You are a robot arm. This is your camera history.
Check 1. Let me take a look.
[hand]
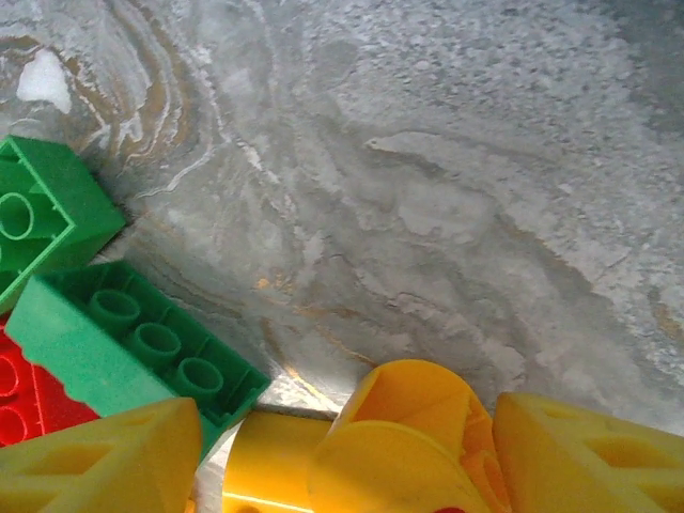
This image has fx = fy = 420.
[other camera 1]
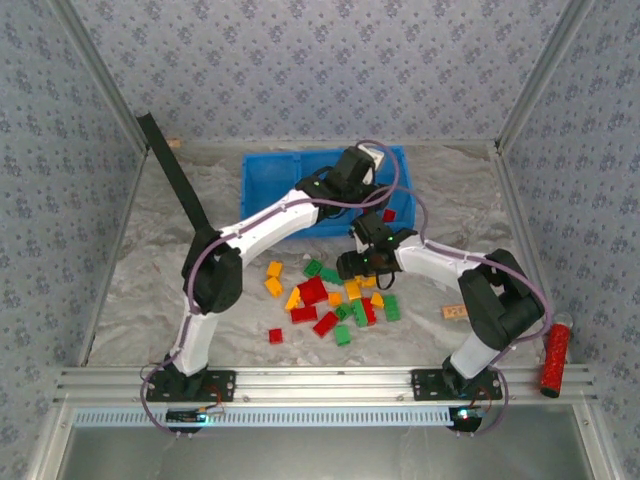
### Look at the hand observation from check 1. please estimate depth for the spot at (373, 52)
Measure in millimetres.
roughly 111 millimetres

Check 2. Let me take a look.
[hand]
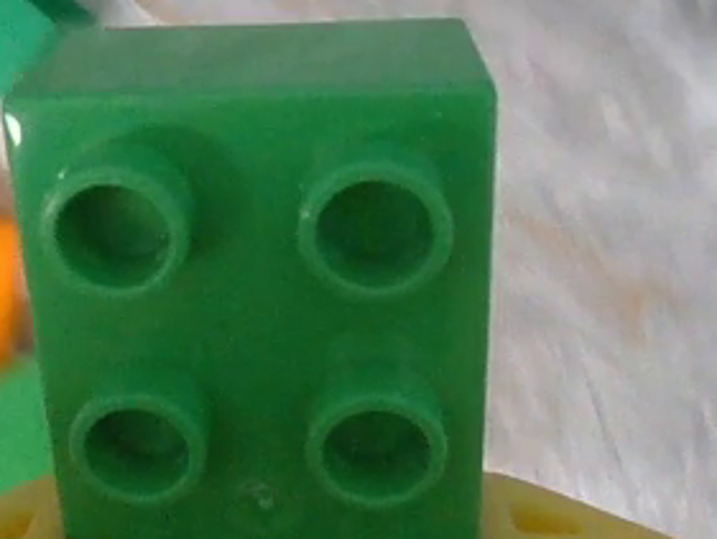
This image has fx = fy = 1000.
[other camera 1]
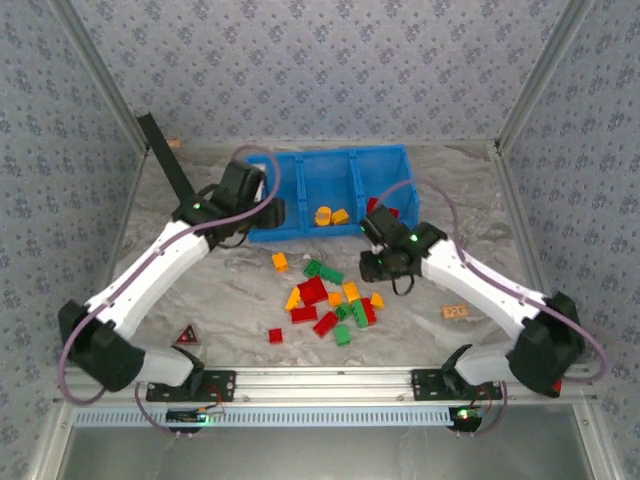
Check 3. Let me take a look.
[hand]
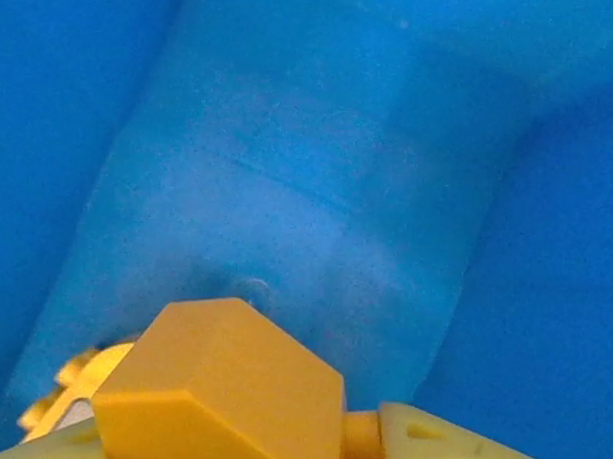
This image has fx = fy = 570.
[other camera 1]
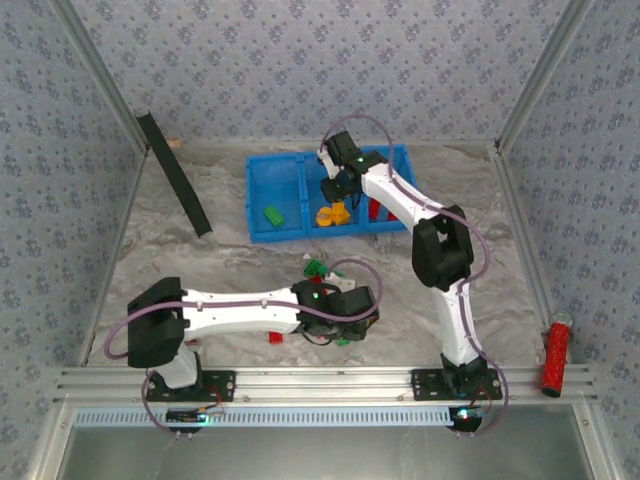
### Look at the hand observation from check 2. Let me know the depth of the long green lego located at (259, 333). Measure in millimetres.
roughly 70 millimetres

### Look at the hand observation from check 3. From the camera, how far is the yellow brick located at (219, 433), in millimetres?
roughly 68 millimetres

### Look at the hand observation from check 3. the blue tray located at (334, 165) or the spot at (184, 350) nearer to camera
the spot at (184, 350)

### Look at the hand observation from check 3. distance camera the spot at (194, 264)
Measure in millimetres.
roughly 188 millimetres

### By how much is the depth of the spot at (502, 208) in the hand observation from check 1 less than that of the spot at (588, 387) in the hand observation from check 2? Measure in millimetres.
113 millimetres

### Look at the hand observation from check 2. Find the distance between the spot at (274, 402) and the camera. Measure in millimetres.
roughly 72 millimetres

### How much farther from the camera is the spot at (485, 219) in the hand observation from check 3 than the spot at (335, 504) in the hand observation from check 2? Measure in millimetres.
123 millimetres

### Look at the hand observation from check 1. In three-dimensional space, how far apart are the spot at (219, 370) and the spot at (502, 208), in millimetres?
roughly 90 millimetres

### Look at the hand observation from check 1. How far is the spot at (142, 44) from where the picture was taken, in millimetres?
roughly 126 millimetres

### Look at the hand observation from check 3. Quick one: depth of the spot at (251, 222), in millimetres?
roughly 191 millimetres

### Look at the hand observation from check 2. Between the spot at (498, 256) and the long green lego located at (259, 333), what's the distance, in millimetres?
roughly 149 millimetres

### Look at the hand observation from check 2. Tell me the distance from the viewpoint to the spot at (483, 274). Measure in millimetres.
roughly 69 millimetres

